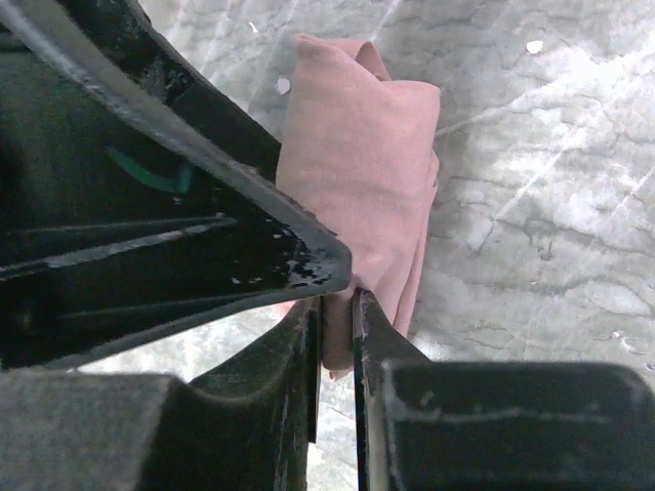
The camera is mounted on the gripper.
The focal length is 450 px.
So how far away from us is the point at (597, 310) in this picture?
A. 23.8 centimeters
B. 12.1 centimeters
B. 12.1 centimeters
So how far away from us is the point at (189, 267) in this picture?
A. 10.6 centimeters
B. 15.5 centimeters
A. 10.6 centimeters
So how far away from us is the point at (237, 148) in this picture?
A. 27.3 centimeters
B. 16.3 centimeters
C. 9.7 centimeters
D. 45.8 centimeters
B. 16.3 centimeters
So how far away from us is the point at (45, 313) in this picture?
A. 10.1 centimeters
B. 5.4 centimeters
A. 10.1 centimeters
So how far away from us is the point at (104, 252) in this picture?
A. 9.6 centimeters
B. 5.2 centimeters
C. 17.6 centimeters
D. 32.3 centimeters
A. 9.6 centimeters
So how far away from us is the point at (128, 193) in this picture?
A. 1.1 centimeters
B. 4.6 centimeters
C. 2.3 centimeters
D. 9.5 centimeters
D. 9.5 centimeters
